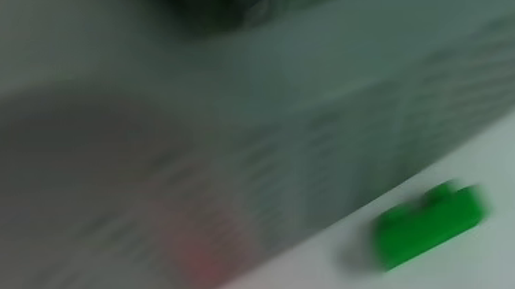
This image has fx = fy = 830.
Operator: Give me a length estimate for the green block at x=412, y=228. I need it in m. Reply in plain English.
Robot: The physical length of the green block at x=412, y=228 comes to roughly 0.032 m.
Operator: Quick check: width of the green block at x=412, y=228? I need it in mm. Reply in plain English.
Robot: In reality, the green block at x=412, y=228 is 14 mm wide.
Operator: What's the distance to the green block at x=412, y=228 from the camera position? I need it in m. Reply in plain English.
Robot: From the viewpoint of this photo, the green block at x=412, y=228 is 0.227 m away.
